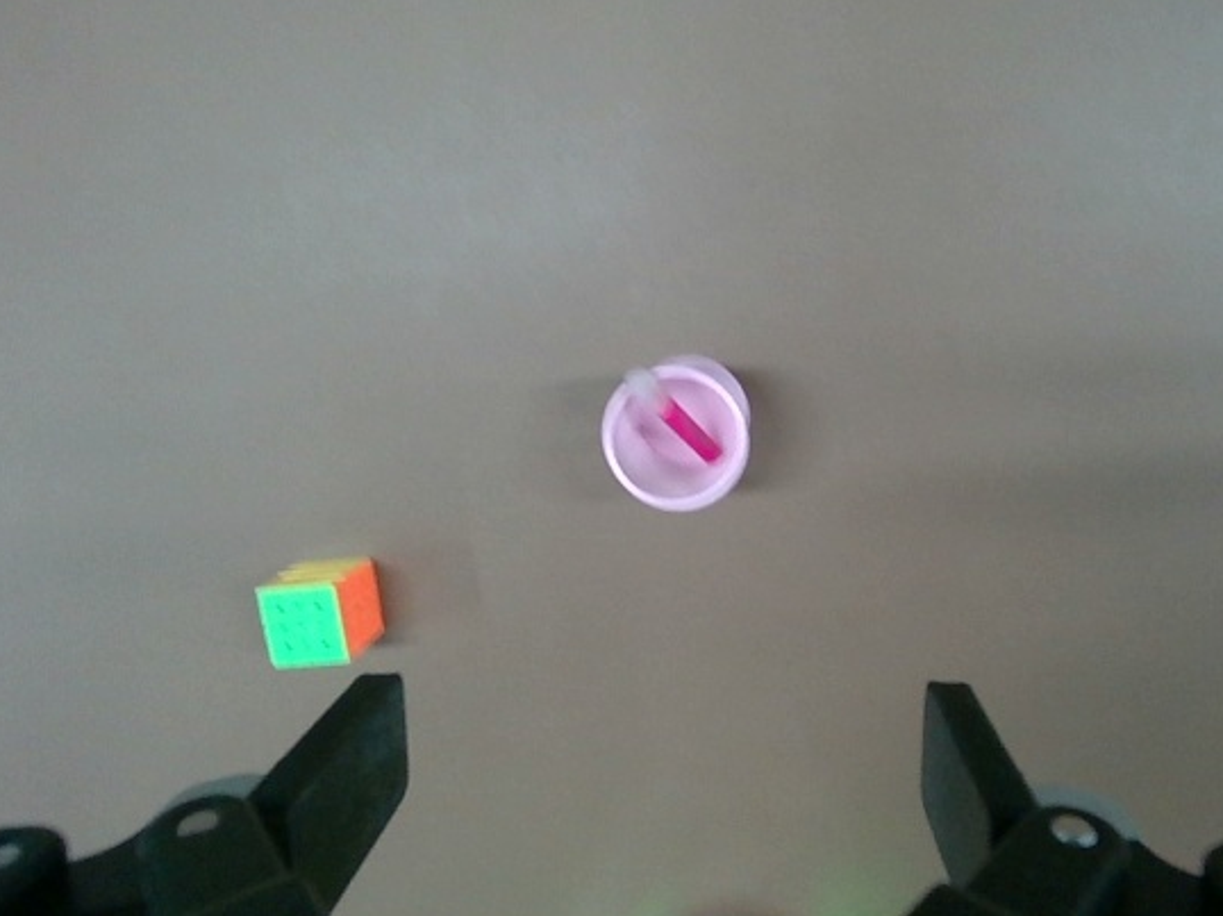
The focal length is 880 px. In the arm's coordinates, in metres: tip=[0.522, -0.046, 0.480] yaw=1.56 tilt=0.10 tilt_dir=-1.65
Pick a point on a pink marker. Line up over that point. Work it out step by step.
Pink marker: pixel (646, 382)
Where the gripper would land: (772, 432)
Error right in the picture ≈ -0.076 m
Error up in the picture ≈ 0.043 m
Picture right, in the arm's axes = (cos(yaw), sin(yaw)) = (cos(1.56), sin(1.56)) = (0.011, 1.000)
Picture up, in the arm's axes = (-sin(yaw), cos(yaw)) = (-1.000, 0.011)
Move = error right * picture right + error up * picture up = -0.076 * (0.011, 1.000) + 0.043 * (-1.000, 0.011) = (-0.044, -0.076) m
Goal = tip + move = (0.522, -0.046) + (-0.044, -0.076) = (0.478, -0.122) m
Length of the move = sqrt((-0.044)^2 + (-0.076)^2) = 0.088 m
Already lined up (within 0.02 m)? 0.088 >= 0.02, so no
